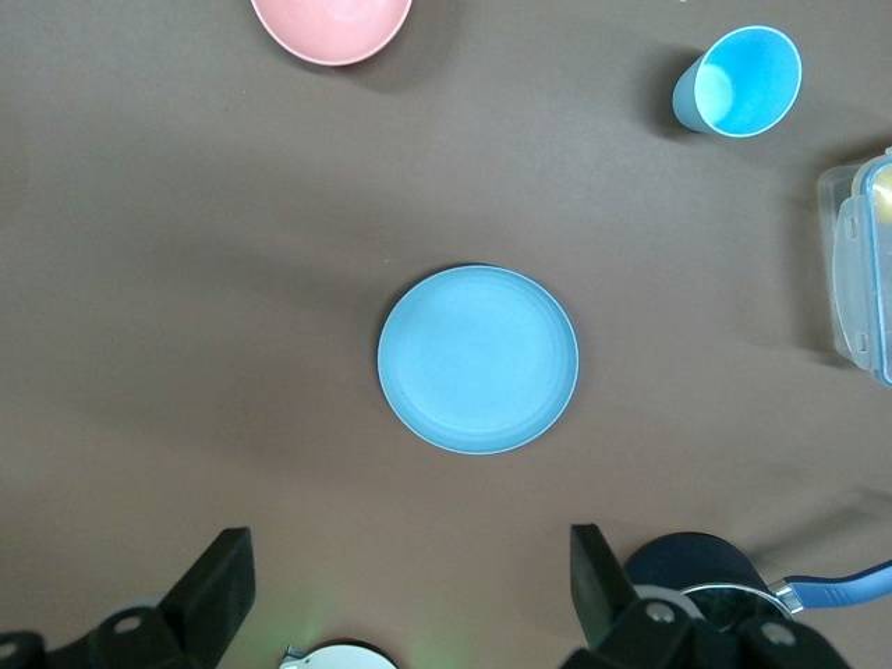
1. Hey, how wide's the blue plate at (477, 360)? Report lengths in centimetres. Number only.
20.4
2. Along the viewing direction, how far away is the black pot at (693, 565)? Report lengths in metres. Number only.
0.555
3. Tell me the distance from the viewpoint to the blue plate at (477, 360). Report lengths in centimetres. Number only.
55.4
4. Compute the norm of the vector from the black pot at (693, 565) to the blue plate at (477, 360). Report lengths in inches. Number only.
12.2
